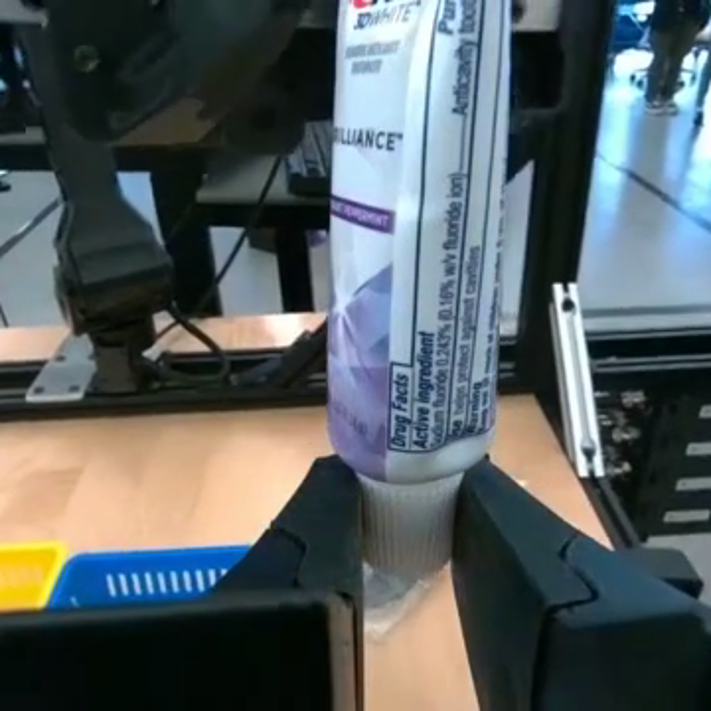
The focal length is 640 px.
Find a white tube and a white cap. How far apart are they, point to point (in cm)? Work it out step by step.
White tube: at (423, 48), depth ≈ 7.3 cm
White cap: at (409, 510), depth ≈ 8.8 cm
Difference across the image ≈ 5.6 cm
Depth difference = 8.8 - 7.3 = 1.5 cm
Straight-line distance = √(difference across the image² + depth difference²) = √(5.6² + 1.5²) = 5.8 cm
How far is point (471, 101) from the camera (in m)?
0.074
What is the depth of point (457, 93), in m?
0.073
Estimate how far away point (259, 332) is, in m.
0.650
